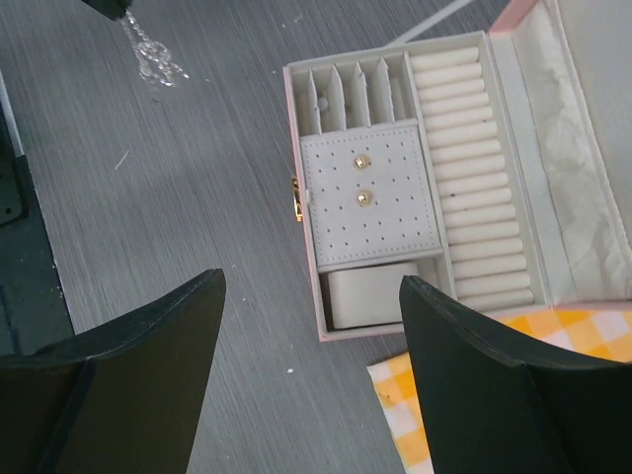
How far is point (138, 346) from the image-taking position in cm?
8.0

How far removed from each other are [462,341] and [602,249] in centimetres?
22.3

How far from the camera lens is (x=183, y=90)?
0.42 m

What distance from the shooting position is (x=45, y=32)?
442mm

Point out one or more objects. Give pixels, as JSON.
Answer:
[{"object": "chain", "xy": [153, 57]}]

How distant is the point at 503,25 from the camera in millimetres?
305

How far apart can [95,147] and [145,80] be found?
92 mm

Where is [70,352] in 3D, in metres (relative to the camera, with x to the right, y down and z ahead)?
(-0.047, 0.022, 0.072)

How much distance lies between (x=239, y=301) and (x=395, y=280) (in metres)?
0.16

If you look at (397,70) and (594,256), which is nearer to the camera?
(594,256)

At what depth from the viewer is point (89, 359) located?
0.215 ft

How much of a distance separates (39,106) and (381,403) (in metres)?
0.48

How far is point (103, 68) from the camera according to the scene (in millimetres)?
429

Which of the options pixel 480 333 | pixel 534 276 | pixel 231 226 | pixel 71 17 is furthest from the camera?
pixel 71 17

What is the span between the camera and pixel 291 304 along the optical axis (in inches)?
14.61

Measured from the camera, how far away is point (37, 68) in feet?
1.43

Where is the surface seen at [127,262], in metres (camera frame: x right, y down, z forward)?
(-0.193, 0.026, 0.391)

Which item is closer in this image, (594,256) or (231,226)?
(594,256)
